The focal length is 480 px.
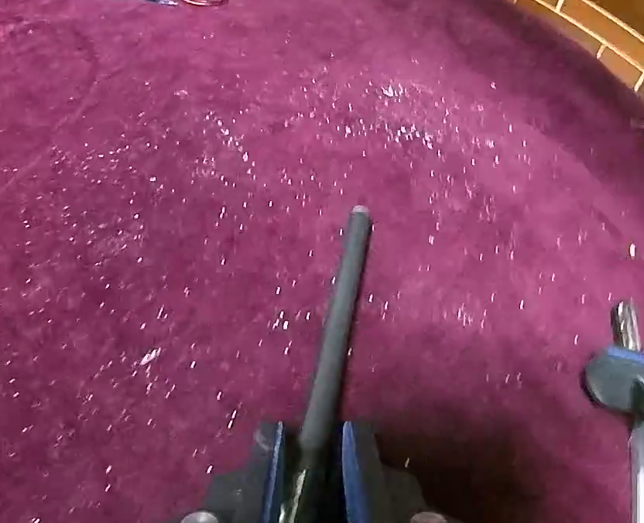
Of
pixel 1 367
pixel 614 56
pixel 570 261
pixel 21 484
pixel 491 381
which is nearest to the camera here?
pixel 21 484

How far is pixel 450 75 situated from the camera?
0.913 feet

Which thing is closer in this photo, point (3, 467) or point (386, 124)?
point (3, 467)

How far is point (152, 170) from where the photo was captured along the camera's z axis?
19.2 cm

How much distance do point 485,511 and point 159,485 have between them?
0.327 ft

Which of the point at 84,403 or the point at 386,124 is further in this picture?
the point at 386,124

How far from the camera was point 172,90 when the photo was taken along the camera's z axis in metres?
0.228

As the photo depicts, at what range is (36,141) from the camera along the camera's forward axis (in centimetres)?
19.6

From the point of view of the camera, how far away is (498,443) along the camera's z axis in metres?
0.142

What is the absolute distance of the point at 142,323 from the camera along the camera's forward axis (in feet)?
0.491

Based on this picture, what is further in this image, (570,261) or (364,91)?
(364,91)

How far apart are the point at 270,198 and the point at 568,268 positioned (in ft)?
0.442

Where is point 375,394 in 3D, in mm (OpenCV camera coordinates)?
(17, 42, 148)

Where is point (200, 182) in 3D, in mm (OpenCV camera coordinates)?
(-50, -33, 191)

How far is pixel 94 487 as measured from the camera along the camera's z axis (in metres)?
0.115

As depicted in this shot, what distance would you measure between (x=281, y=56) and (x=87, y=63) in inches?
4.49

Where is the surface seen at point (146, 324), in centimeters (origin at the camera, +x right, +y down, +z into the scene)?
(-5.8, 2.0, 14.9)

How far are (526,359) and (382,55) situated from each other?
0.670ft

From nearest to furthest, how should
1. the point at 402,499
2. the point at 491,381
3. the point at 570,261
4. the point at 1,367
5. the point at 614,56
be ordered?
the point at 402,499 < the point at 1,367 < the point at 491,381 < the point at 570,261 < the point at 614,56

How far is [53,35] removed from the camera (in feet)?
0.844

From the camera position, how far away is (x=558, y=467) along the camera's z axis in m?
0.139

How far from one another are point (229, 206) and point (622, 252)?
0.193 metres

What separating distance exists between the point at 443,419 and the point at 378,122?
0.150 meters
